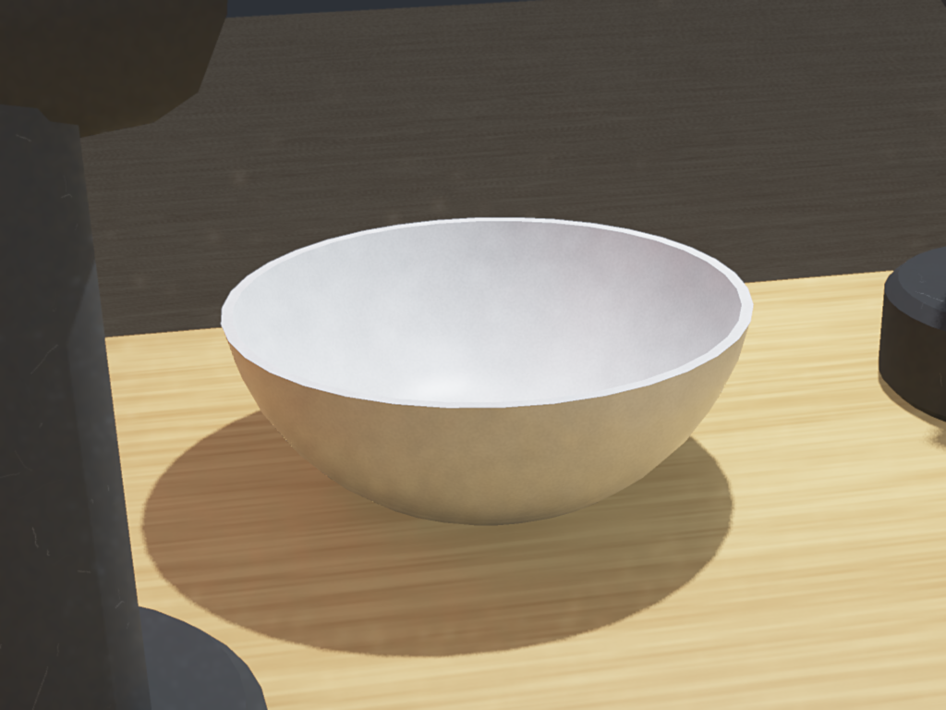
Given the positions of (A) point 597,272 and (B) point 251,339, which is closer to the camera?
(B) point 251,339

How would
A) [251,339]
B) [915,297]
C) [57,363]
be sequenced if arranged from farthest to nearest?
1. [915,297]
2. [251,339]
3. [57,363]

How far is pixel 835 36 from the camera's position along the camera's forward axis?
13.225ft

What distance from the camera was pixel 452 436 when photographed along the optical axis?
0.371m

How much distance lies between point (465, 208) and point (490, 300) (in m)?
2.241

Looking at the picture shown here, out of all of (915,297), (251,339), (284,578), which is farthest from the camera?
(915,297)

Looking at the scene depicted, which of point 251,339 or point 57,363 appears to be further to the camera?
point 251,339

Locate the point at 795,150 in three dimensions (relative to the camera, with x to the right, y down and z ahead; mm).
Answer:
(630, -399, 3025)

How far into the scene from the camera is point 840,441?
1.531ft

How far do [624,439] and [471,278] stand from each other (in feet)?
0.428

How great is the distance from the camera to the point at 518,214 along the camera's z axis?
2.689m

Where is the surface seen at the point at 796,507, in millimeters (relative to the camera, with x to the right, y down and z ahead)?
(90, 42, 429)

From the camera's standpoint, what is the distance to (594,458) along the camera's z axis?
15.06 inches

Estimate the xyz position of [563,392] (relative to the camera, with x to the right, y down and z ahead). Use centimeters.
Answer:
(2.8, 1.2, 48.3)

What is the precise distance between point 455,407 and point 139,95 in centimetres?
14.4

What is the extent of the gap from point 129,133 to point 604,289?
292.5cm

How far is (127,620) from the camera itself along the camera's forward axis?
27.2 centimetres

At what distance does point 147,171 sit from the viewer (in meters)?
2.999

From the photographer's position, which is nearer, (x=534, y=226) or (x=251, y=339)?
(x=251, y=339)

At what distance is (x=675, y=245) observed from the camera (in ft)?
1.544

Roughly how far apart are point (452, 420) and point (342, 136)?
2892 millimetres

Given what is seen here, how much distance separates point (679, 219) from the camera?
8.655 feet

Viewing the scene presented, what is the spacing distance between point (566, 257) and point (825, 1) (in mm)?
4247
